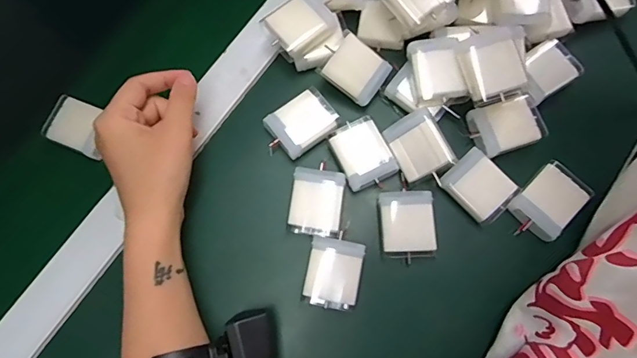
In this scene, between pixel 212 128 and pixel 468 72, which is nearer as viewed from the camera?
pixel 468 72

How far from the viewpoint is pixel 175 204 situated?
31.8cm

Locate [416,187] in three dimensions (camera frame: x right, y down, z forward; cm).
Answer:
(8.0, 0.7, 35.9)

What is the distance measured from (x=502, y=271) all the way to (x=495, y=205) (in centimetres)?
5.2

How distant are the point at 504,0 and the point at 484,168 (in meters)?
0.144

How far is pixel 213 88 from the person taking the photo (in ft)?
1.276

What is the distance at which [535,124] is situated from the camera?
1.164 ft

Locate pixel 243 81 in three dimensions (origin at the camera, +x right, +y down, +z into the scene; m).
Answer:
(-0.067, -0.086, 0.390)

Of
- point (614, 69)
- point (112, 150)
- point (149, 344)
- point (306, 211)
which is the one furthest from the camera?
point (614, 69)

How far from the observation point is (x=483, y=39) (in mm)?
332

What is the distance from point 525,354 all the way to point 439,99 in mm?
193

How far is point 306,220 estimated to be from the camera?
345 mm

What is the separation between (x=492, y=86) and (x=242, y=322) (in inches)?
9.86

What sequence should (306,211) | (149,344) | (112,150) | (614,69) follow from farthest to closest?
(614,69), (306,211), (112,150), (149,344)

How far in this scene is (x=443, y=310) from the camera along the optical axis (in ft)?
1.133

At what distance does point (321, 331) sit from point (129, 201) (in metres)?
0.176

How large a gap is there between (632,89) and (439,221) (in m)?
0.210

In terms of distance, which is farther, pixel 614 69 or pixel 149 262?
pixel 614 69

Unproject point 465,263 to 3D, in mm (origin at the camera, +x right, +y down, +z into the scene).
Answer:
(117, 68, 349)

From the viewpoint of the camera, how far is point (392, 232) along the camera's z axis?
0.338 meters

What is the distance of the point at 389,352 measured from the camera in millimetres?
346

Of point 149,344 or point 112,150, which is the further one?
point 112,150

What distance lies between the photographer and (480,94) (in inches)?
13.17
